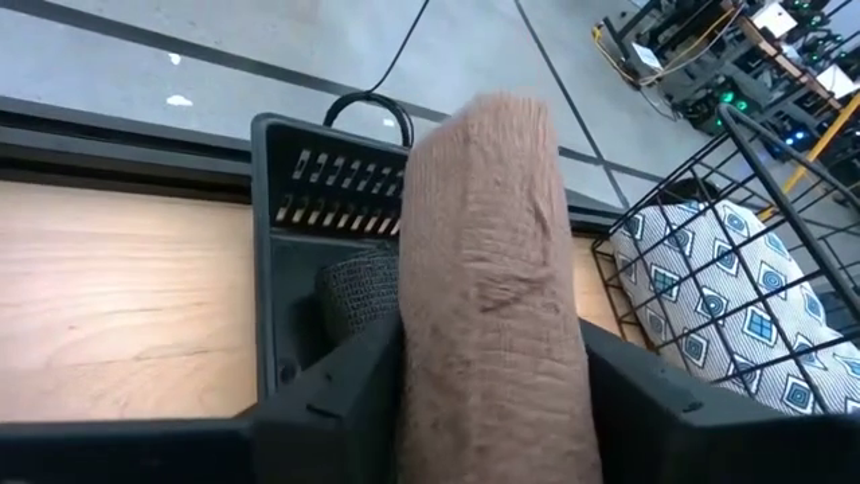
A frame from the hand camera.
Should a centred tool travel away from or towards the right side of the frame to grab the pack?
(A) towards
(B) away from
A
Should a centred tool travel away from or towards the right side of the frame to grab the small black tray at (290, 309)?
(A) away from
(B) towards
A
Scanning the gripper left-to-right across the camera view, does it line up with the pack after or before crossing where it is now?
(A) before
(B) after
B
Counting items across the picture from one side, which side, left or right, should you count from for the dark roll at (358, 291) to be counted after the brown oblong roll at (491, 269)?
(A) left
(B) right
B
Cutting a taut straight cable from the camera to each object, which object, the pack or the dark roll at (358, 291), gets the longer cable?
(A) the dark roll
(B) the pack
B
